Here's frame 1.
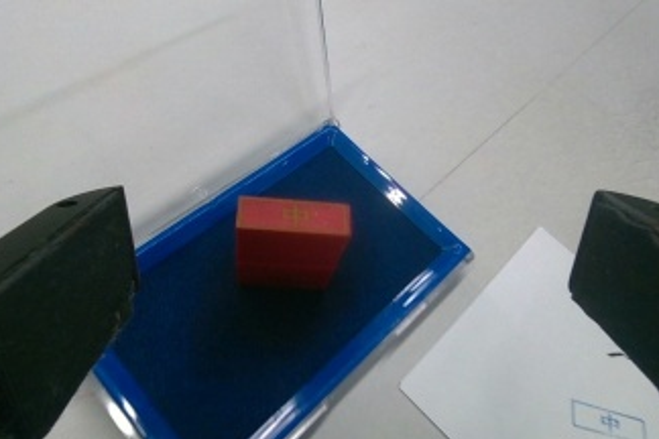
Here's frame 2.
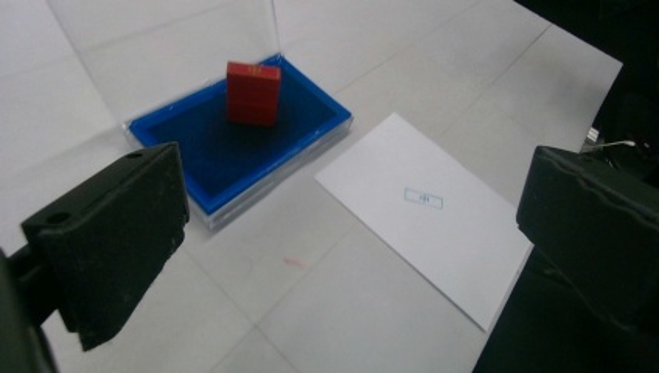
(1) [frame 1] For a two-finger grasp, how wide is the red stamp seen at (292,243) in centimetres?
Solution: 3.3cm
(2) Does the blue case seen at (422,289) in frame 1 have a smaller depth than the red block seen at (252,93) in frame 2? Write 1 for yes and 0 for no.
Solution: 1
